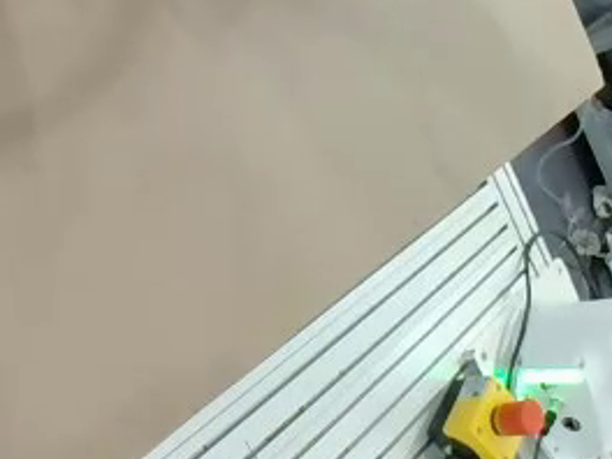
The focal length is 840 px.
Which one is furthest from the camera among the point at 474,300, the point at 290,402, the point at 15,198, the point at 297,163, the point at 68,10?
the point at 474,300

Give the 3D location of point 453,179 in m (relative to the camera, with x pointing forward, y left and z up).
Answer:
(0.714, -0.126, 0.043)

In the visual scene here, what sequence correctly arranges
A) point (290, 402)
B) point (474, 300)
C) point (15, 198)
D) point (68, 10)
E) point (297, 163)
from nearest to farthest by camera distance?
point (15, 198)
point (68, 10)
point (297, 163)
point (290, 402)
point (474, 300)

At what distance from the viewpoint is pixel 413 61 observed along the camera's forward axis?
712 mm

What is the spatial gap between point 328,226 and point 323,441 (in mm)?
236

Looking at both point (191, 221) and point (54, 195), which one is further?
point (191, 221)

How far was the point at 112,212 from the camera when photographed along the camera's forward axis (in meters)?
0.485

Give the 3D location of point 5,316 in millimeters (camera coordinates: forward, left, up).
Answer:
(426, 160, -45)

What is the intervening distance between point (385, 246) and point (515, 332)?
384 mm

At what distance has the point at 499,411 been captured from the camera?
80.3 cm

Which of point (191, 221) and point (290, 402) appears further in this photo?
point (290, 402)

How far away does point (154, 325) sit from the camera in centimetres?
48.7

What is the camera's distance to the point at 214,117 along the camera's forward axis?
21.68 inches

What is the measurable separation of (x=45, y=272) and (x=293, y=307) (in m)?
0.180

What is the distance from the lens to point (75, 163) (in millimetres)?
474

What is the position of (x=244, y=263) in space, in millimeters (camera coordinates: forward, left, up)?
(542, 40, -22)

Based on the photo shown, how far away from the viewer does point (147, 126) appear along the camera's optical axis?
0.514 m

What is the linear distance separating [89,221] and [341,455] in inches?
15.06

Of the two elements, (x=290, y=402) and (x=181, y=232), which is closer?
(x=181, y=232)

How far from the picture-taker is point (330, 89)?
63.2cm

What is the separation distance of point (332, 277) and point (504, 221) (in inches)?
18.36

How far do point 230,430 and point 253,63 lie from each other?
0.973ft

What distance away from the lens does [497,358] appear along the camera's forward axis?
0.931 metres
